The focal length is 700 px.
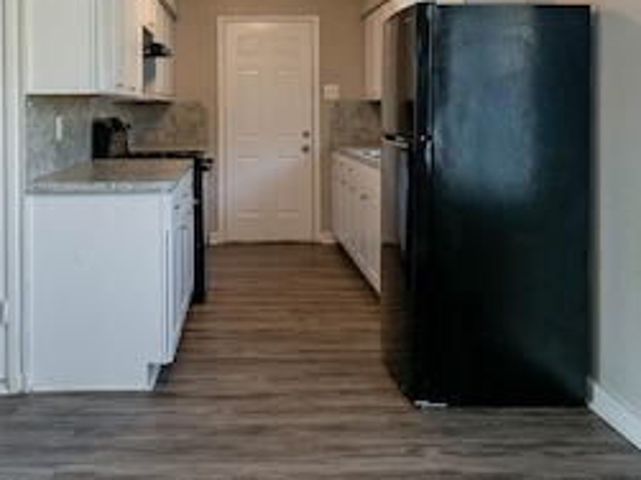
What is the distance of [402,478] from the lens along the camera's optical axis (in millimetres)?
2473

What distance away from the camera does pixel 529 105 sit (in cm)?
284

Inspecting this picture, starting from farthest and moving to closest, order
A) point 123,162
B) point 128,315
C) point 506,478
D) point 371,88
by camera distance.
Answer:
point 371,88 > point 123,162 > point 128,315 > point 506,478

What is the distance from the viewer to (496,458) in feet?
8.69

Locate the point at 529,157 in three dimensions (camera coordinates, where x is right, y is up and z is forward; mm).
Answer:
(814, 352, 2880)

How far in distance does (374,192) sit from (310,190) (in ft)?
6.04

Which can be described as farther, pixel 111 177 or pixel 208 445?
pixel 111 177

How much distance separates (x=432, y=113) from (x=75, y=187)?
151 cm

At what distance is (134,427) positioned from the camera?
108 inches

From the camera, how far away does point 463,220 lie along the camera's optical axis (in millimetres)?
2900

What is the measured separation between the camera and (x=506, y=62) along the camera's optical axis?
9.16 feet

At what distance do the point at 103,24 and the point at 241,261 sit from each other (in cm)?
286

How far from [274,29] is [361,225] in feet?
6.99

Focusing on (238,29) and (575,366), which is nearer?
(575,366)

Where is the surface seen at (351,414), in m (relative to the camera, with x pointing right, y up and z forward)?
(0.10, -0.66, 2.93)

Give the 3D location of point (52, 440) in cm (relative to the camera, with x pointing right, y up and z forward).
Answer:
(-99, -71, 260)

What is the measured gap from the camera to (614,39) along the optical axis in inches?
106

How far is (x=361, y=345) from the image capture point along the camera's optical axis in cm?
375

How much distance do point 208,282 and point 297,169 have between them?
1.73m

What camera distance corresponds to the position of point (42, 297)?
295 centimetres

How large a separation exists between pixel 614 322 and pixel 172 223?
185cm

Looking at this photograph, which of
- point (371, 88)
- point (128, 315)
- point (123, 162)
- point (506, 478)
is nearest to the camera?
point (506, 478)

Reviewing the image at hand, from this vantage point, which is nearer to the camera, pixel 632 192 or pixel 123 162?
pixel 632 192
